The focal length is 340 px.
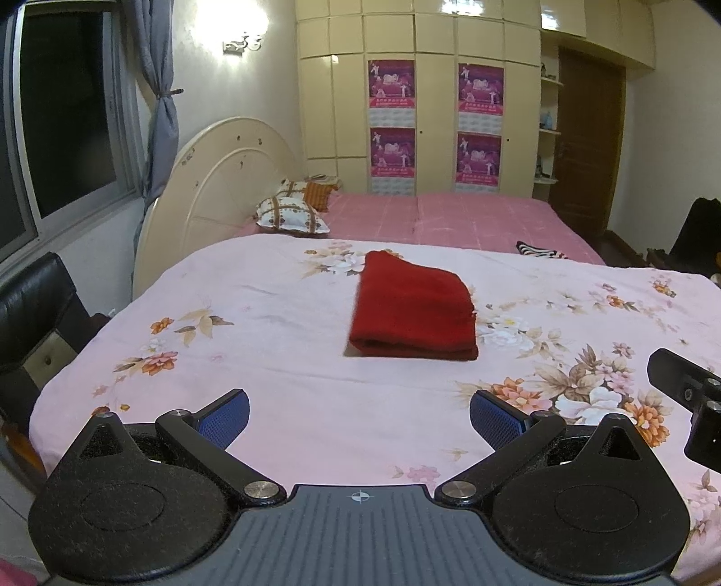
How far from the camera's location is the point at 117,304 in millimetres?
1056

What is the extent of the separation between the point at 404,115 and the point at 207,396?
270.6 cm

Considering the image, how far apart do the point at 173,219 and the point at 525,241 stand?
1620 mm

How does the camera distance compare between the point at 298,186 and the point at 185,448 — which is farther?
the point at 298,186

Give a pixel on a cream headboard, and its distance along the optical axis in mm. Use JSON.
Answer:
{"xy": [211, 189], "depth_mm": 1469}

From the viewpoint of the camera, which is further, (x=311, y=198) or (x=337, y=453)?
(x=311, y=198)

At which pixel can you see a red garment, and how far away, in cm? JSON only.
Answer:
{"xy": [412, 310], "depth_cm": 57.3}

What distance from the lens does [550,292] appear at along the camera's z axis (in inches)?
27.40

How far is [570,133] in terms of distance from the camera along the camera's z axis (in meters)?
2.516

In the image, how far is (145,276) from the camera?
1.139 m

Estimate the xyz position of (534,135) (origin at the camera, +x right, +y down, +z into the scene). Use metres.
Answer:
(1.482, -1.506, 2.306)

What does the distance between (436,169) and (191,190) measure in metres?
2.061

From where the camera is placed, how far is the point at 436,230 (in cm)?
158.4

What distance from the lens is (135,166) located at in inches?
41.50

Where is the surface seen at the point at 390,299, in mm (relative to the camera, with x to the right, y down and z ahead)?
(51, -23, 592)

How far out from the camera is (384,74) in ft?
7.373

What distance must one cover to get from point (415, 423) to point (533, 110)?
9.457ft

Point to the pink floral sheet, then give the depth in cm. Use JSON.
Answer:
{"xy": [270, 315], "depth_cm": 64.2}

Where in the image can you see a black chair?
(35, 307)

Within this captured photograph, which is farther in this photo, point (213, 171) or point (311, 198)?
point (311, 198)

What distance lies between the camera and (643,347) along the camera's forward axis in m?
0.512
